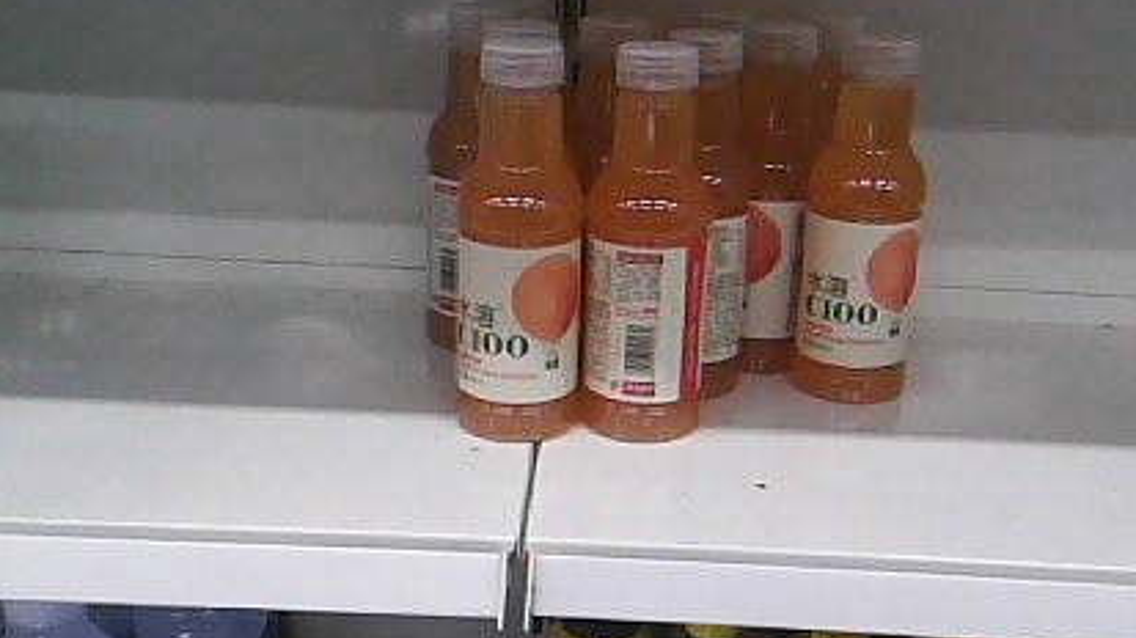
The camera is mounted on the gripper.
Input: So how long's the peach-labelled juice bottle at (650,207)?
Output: 19.6 cm
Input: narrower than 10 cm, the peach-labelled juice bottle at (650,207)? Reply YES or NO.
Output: YES
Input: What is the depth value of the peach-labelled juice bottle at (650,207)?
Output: 66.1 cm
